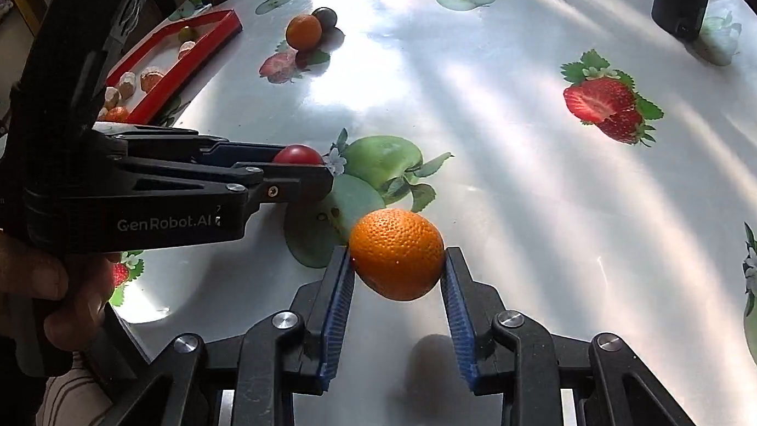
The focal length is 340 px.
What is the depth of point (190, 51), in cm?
30.7
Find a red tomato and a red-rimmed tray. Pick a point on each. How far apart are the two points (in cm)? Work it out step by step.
Red tomato: at (292, 154), depth ~ 17.5 cm
Red-rimmed tray: at (220, 25), depth ~ 33.7 cm
Offset in the image plane ~ 22.4 cm
Depth offset = 33.7 - 17.5 = 16.2 cm
Distance = sqrt(offset in the image plane**2 + depth offset**2) = sqrt(22.4**2 + 16.2**2) = 27.6 cm
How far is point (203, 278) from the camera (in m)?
0.169
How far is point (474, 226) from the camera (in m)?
0.160
